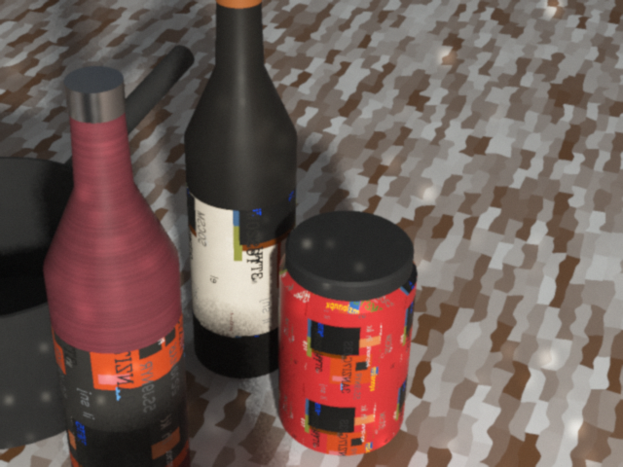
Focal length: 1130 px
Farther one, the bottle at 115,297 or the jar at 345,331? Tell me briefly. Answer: the jar
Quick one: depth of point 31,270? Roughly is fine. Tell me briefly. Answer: Estimated at 92 centimeters.
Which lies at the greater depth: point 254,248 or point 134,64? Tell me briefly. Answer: Point 134,64.
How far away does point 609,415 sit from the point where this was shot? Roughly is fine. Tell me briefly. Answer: Its depth is about 81 centimeters.
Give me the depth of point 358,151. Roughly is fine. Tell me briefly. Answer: Depth: 110 centimeters.
